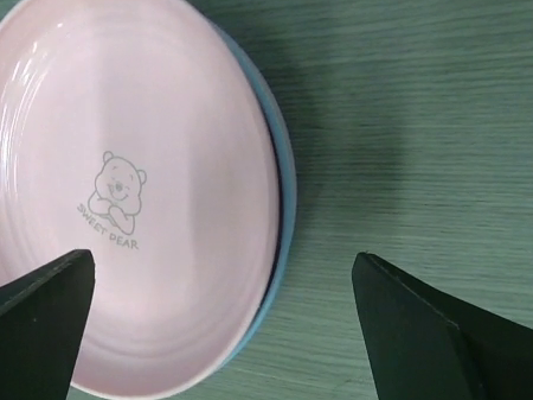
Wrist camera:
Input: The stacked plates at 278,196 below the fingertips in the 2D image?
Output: no
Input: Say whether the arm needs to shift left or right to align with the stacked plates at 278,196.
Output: right
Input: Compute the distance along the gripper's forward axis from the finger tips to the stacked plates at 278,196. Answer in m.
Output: 0.045
